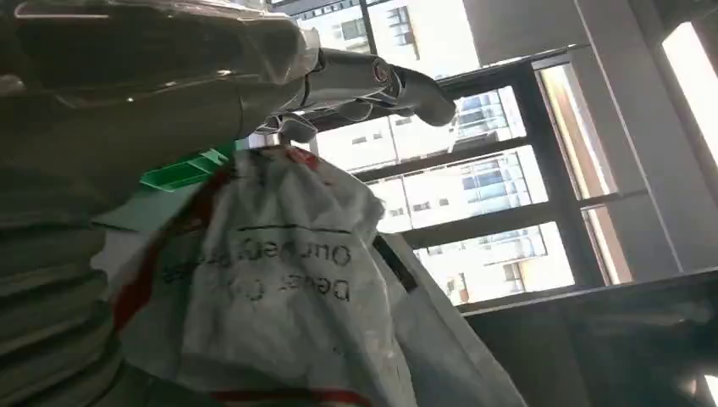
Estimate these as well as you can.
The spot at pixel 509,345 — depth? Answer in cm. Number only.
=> 32
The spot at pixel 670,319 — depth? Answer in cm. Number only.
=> 30
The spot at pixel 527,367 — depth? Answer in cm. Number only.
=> 32
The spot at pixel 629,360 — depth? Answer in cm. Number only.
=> 30
